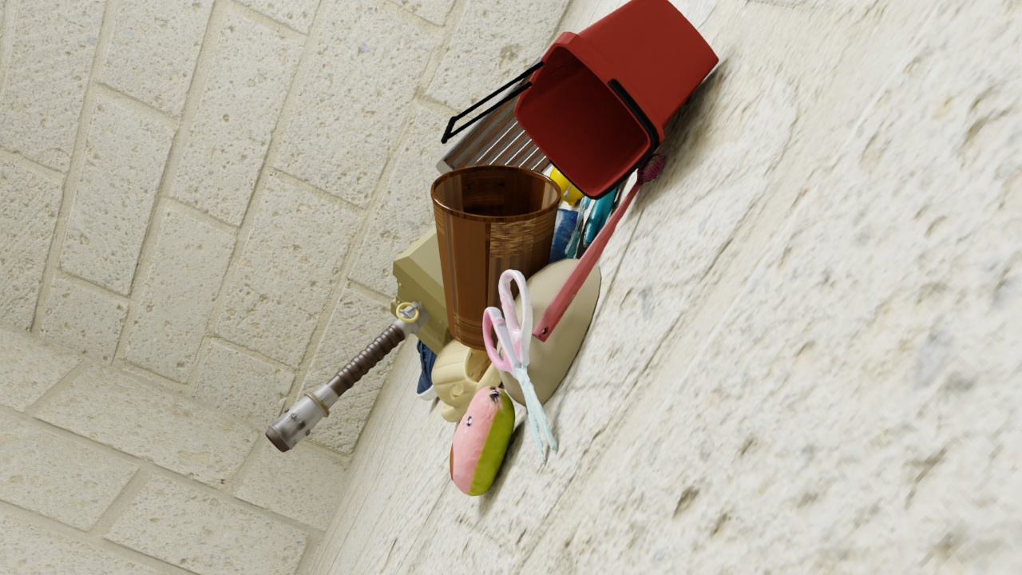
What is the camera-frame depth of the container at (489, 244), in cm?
78.4
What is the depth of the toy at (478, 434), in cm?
71.2
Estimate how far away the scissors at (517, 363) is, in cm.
60.9
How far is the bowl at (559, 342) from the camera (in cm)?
69.7
